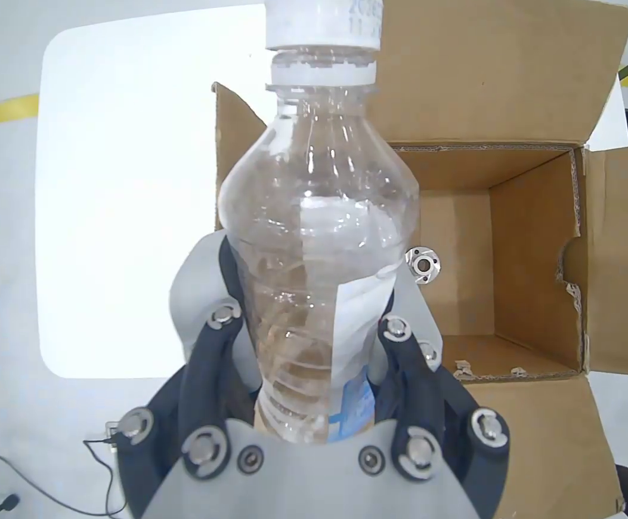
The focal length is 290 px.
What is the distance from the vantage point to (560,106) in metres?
0.25

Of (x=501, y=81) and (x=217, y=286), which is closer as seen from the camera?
(x=217, y=286)

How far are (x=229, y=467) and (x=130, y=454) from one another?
0.087 feet

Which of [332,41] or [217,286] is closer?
[332,41]

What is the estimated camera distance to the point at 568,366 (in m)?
0.29

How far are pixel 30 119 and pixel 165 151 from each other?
45.94 inches

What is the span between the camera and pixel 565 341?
0.30 metres

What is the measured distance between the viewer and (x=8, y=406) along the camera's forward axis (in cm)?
103.3

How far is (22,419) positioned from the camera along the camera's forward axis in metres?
1.03

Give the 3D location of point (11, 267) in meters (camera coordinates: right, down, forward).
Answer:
(-1.192, 0.031, 1.045)

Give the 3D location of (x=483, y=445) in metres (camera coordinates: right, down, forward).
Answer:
(0.042, 0.046, 0.067)

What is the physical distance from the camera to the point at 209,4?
3.465 ft

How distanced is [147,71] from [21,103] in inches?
45.66

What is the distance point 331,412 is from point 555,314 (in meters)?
0.33

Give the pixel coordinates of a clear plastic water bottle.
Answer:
(319, 190)

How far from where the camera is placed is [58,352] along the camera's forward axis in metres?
0.44

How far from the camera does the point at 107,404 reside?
102.8 cm

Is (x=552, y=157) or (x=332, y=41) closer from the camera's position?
(x=332, y=41)
